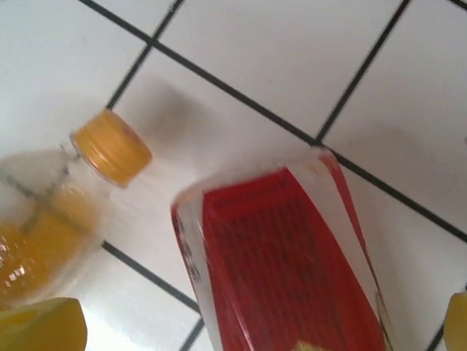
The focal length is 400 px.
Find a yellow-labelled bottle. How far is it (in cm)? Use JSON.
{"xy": [16, 224], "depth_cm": 15.6}
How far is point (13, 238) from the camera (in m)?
0.154
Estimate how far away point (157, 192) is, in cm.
20.1
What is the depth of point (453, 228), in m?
0.193
